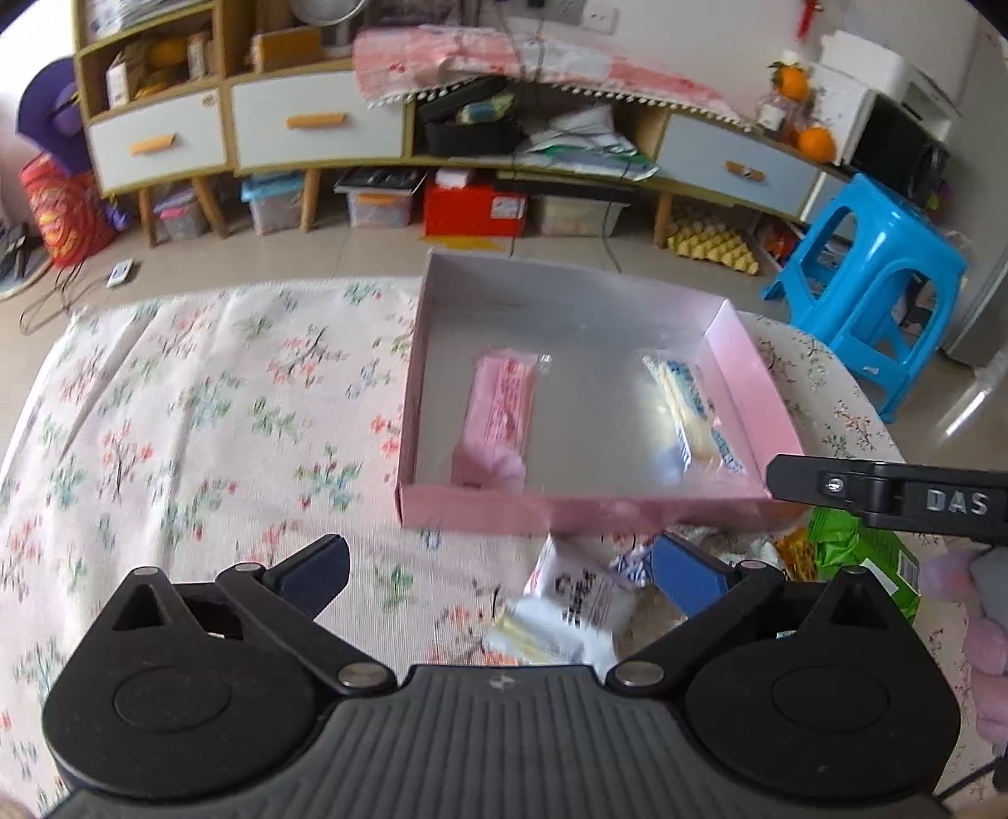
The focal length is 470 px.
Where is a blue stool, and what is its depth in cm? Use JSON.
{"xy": [848, 317], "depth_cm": 74.5}
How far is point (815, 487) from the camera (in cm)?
14.5
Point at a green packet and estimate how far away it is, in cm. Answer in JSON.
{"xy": [841, 541], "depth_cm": 21.9}
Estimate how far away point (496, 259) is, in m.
0.325
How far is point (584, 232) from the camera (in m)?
1.056
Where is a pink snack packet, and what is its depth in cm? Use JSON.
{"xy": [488, 458], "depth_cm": 24.2}
